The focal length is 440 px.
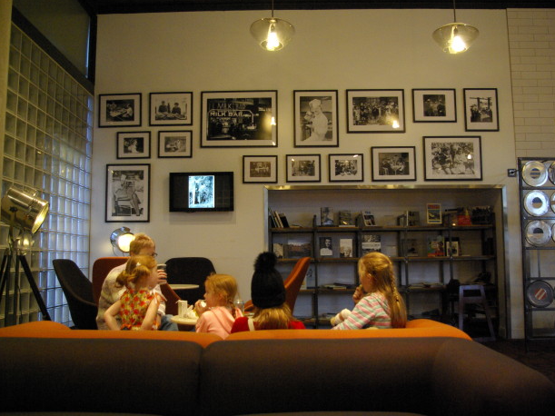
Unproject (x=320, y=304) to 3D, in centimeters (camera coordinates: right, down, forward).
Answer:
(60, 135, 618)

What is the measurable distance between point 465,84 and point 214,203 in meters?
3.80

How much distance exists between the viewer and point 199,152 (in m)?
5.99

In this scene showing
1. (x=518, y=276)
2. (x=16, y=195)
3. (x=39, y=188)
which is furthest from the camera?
(x=518, y=276)

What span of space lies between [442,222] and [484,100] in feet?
5.76

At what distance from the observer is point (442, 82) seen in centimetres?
609

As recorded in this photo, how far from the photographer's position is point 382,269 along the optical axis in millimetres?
2350

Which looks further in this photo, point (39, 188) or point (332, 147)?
point (332, 147)

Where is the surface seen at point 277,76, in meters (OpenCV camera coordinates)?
(0.00, -1.81, 6.10)

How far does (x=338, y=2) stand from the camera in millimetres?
6268

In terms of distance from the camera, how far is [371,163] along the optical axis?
5.95 m

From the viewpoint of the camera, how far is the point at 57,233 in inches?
201

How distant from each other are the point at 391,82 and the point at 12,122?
4589 mm

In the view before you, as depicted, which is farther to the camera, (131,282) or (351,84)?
(351,84)

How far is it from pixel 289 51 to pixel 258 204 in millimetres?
2182

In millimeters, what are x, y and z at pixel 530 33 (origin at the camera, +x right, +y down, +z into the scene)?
(3529, -2443, 6159)

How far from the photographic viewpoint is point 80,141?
5733mm

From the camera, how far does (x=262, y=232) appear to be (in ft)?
19.2

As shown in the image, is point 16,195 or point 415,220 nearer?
point 16,195

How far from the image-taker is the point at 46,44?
486 cm

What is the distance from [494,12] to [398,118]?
6.85 feet

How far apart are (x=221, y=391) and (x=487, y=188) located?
17.8 ft

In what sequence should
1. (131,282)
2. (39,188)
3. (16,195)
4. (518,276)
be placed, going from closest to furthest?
(131,282) < (16,195) < (39,188) < (518,276)
